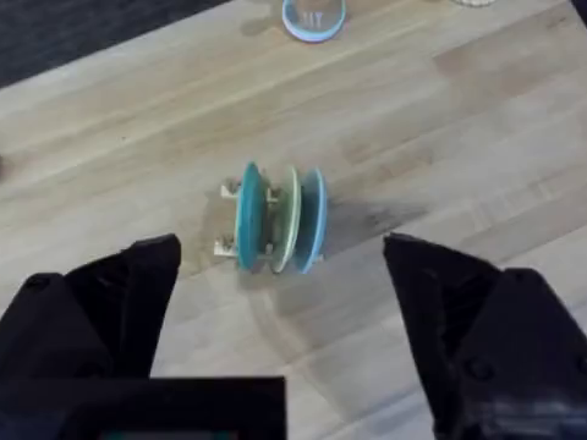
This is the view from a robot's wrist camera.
Input: Estimate depth: point (105, 204). Measure in centimeters.
Output: In this image, the depth of point (105, 204) is roughly 53.0 cm.
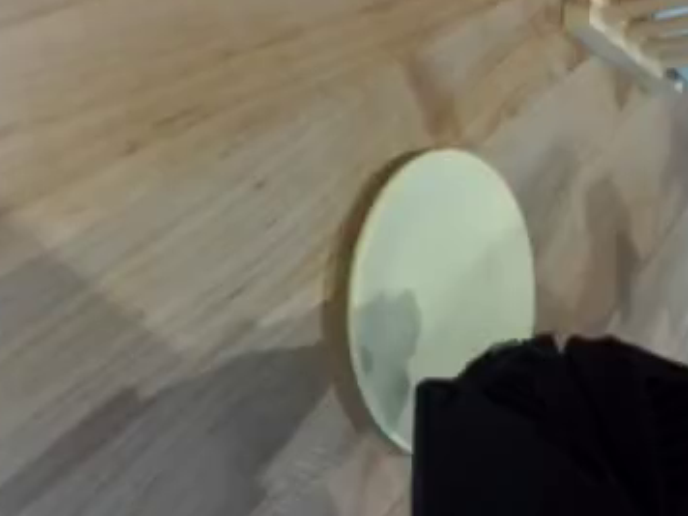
Input: Estimate depth: point (138, 132). Measure in centimeters.
Output: In this image, the depth of point (138, 132) is roughly 18.0 cm.
